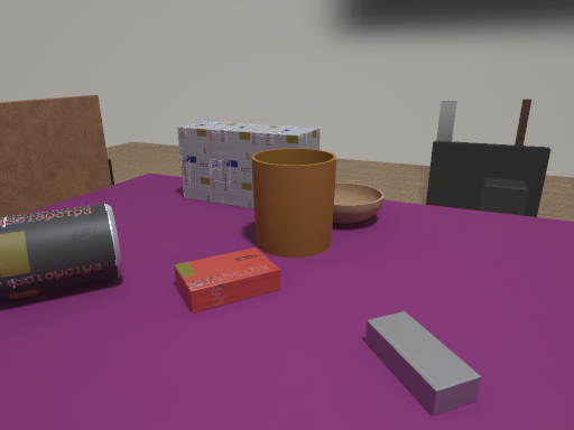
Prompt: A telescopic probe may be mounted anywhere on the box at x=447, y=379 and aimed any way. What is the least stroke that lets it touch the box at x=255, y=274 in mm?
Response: Approximately 102 mm.

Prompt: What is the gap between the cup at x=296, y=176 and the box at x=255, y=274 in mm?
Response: Approximately 31 mm.

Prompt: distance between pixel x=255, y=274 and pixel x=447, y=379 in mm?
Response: Approximately 181 mm.

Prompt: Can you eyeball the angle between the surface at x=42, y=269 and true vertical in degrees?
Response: Approximately 1°.

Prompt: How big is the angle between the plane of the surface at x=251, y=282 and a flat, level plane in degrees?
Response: Approximately 89°.

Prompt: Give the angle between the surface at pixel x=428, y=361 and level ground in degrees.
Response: Approximately 0°.

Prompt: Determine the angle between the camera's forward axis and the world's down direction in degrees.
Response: Approximately 70°.

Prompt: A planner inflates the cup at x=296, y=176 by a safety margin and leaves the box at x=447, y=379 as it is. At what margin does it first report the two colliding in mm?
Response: Approximately 153 mm.

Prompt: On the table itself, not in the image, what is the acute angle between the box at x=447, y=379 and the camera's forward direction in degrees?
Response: Approximately 21°.

